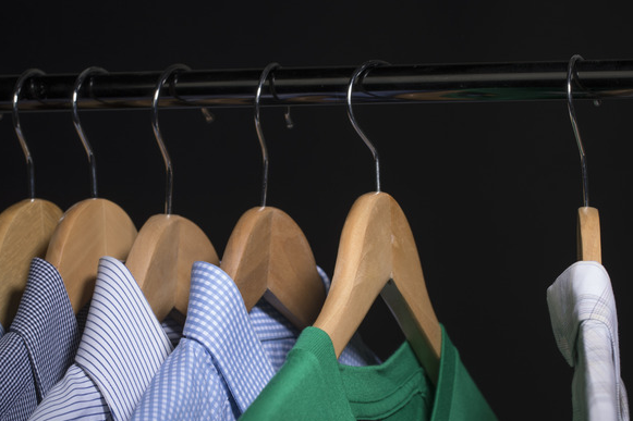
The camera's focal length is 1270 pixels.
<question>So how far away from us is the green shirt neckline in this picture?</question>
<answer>31.6 in</answer>
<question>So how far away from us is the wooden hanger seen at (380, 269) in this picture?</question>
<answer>30.4 in</answer>
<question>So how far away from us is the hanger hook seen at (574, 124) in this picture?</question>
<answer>30.7 in</answer>
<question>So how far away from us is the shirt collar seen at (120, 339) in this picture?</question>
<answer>28.1 in</answer>
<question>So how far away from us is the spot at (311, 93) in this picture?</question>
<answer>31.7 in</answer>
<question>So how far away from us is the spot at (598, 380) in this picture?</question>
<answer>26.7 in</answer>
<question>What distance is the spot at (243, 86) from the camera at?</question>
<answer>31.7 in</answer>
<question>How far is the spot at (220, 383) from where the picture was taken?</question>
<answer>27.4 in</answer>
